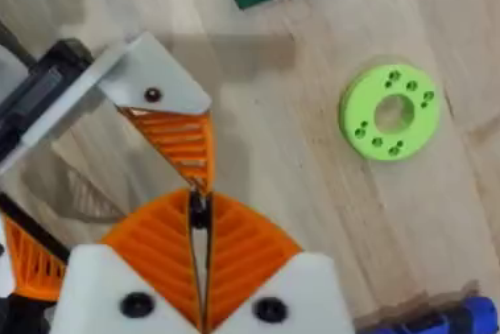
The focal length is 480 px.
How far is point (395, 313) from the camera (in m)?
0.514
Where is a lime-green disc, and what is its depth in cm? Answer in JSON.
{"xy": [392, 79], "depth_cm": 43.0}
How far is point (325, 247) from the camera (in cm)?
48.8
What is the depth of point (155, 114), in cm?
27.0
